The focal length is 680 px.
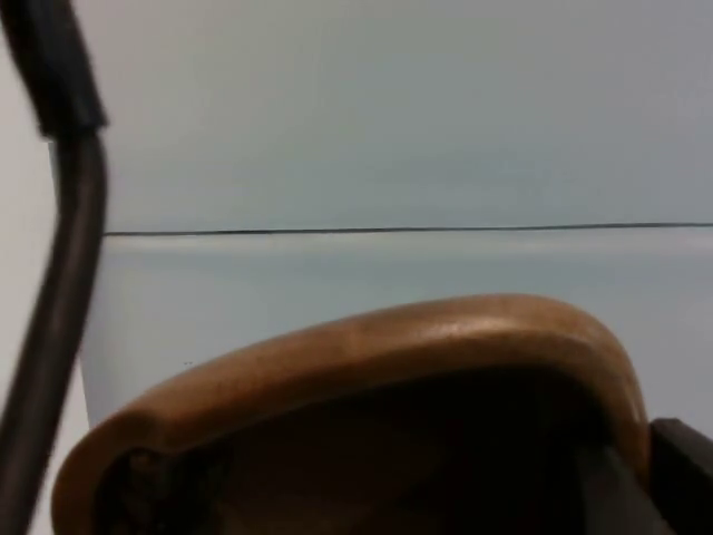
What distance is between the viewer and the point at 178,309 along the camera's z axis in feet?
1.846

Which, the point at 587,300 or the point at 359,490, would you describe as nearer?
the point at 359,490

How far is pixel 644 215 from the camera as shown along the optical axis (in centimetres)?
49.3

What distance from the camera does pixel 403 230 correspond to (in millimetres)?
516

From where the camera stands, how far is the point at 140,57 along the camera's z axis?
0.513 m

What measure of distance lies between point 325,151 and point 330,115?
0.026m

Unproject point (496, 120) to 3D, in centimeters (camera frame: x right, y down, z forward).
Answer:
(10.0, -11.8, 48.4)

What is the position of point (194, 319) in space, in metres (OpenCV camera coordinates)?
(-0.133, 0.027, 0.563)

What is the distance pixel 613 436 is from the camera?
0.333 feet

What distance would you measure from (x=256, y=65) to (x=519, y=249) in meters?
0.237

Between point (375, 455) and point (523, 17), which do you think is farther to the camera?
point (523, 17)

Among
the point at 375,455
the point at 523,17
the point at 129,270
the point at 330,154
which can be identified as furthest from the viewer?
the point at 129,270

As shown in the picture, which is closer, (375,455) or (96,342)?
(375,455)

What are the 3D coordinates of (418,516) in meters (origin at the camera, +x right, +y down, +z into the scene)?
(0.011, 0.041, 0.123)

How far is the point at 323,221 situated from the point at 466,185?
11.1 cm

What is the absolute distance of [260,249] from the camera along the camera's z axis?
0.539m

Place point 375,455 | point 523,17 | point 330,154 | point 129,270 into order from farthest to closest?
point 129,270 → point 330,154 → point 523,17 → point 375,455

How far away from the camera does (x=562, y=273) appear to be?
1.681 ft

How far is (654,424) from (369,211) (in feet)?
1.347

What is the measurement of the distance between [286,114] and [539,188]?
0.636 ft

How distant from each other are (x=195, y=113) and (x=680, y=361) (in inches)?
16.28

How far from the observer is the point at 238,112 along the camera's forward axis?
1.678ft

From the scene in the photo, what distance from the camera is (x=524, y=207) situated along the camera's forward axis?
1.639 ft
